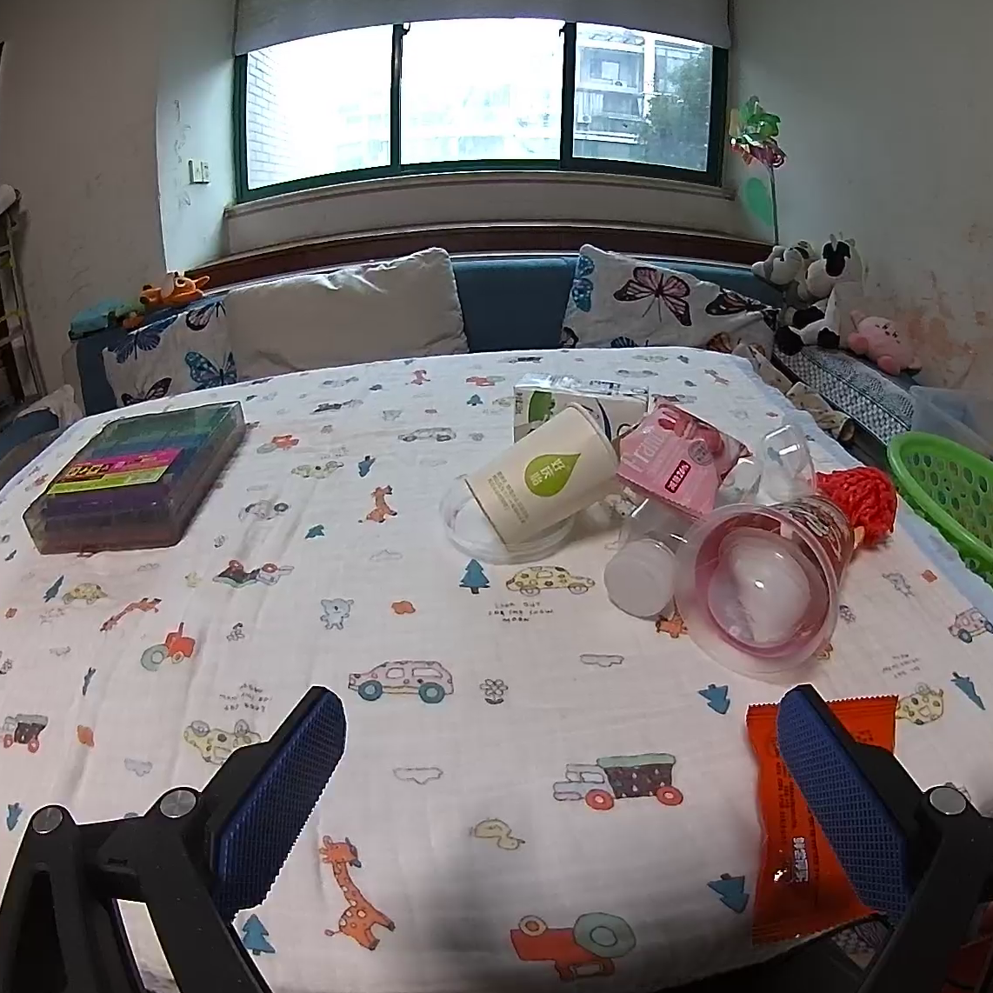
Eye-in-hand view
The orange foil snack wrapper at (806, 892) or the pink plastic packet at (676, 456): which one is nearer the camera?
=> The orange foil snack wrapper sits closer.
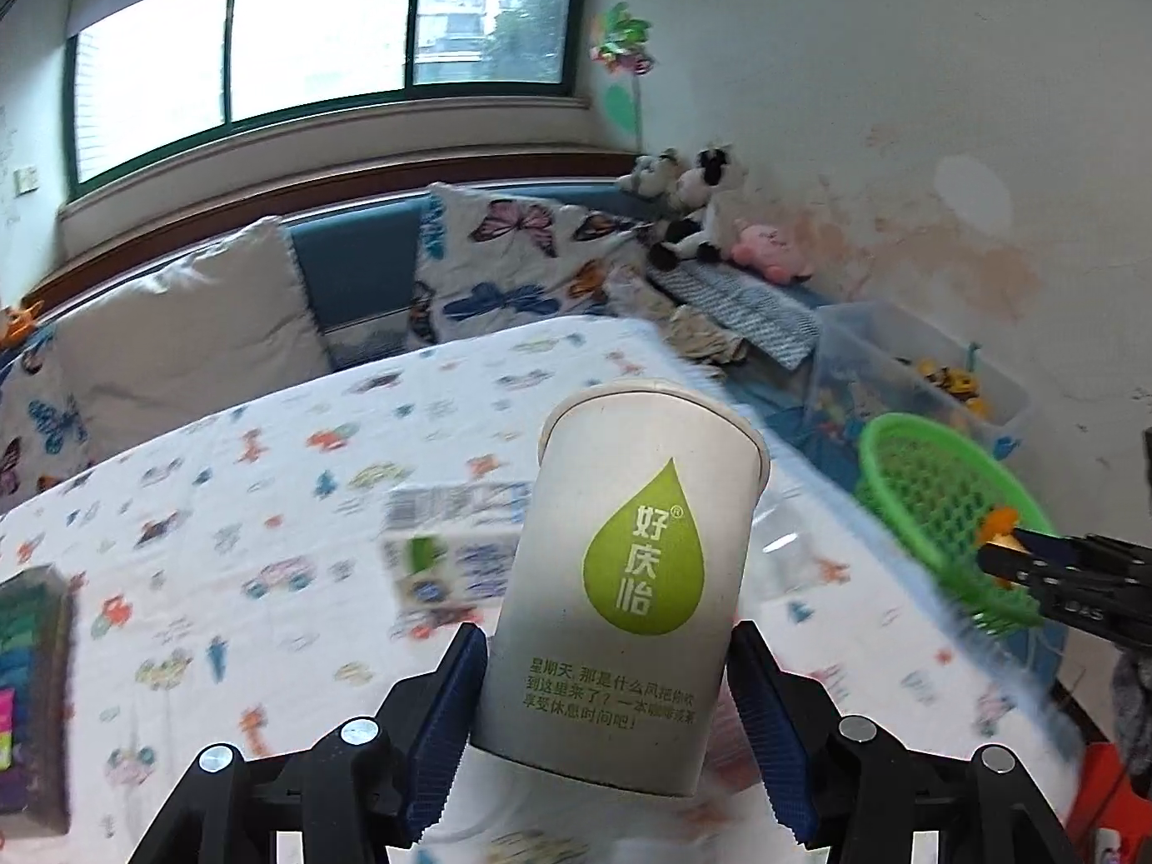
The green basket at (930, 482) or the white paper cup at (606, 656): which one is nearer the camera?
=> The white paper cup sits closer.
